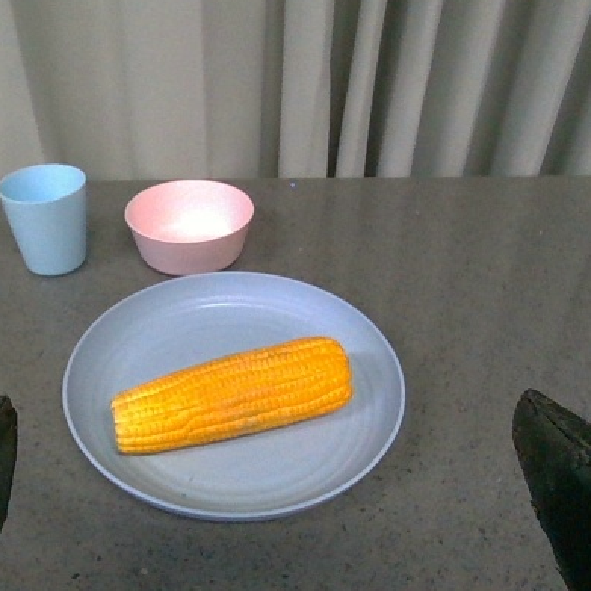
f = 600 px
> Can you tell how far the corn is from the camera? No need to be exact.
369 mm
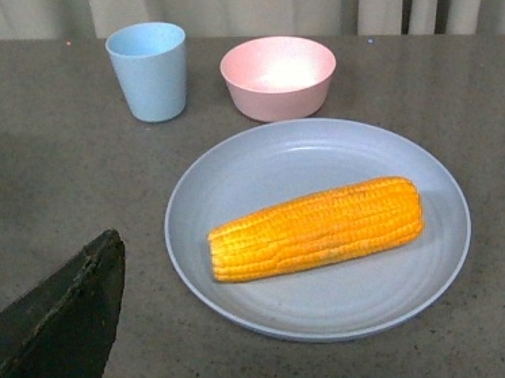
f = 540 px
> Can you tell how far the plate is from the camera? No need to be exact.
478 mm
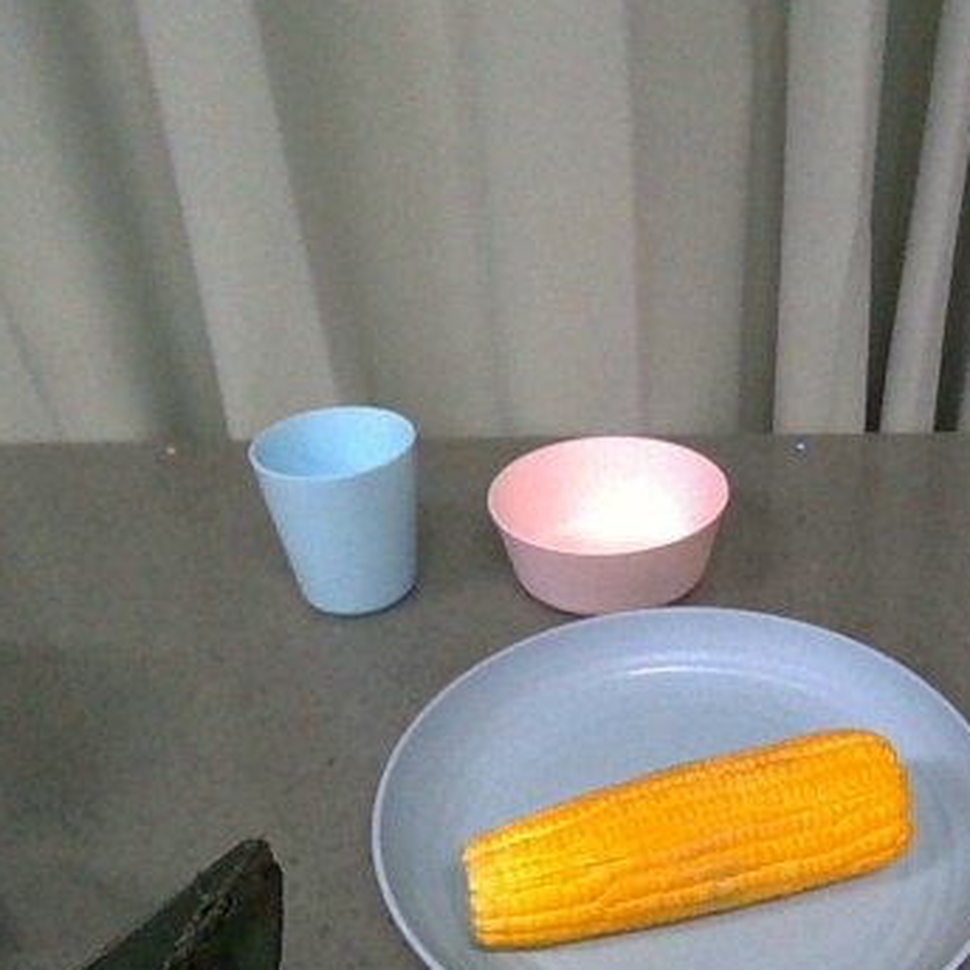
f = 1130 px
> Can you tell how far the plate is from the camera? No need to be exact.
479 mm
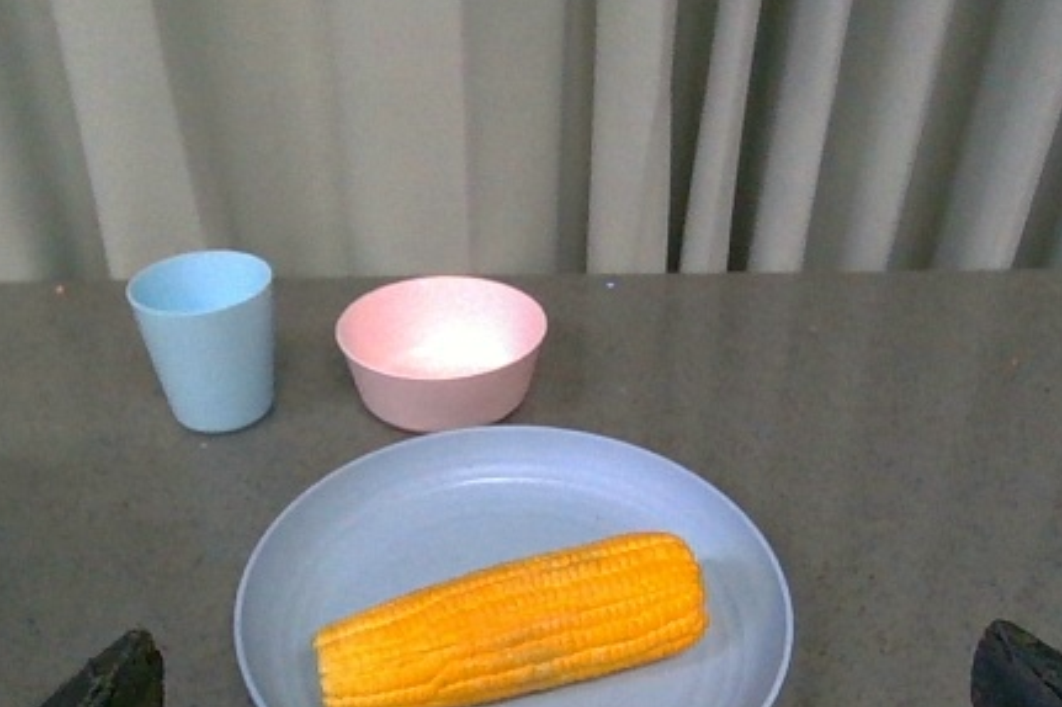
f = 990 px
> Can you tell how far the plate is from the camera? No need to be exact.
477 mm
